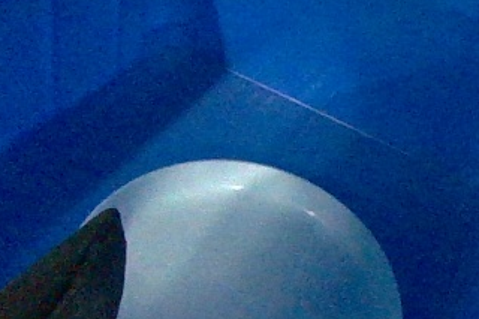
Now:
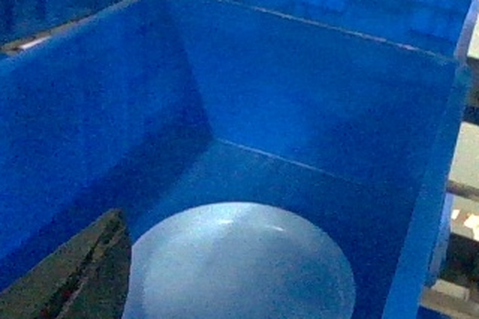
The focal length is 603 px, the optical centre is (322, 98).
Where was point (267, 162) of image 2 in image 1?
[295, 113]
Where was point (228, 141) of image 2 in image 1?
[246, 77]
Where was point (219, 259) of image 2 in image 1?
[216, 243]
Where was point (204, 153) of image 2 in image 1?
[215, 89]
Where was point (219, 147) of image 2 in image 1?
[233, 83]
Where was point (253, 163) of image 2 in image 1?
[277, 111]
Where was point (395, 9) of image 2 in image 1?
out of view
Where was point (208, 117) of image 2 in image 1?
[227, 43]
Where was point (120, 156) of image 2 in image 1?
[106, 79]
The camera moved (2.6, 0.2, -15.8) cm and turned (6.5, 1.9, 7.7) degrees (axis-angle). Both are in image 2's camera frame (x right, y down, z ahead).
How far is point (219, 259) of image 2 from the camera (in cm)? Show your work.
Same point in image 1: (216, 243)
Lens distortion: small
With the camera's turn undone = (216, 243) rotated by (-6.5, -1.9, -7.7) degrees = (217, 334)
Parallax in y = 334 − 259 = 75 px
Pixels from centre = 334 − 98 = 236 px
Depth = (focal length × move down − pixels from centre × move ahead) ÷ parallax = (603 × 0.2 − 236 × (-15.8)) ÷ 75 = (120.6 − (-3728.8)) ÷ 75 = 3849.4 ÷ 75 = 51.3 cm
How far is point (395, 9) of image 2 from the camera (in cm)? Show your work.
Same point in image 1: out of view, so can't triangulate
Depth ≈ 102.7 cm
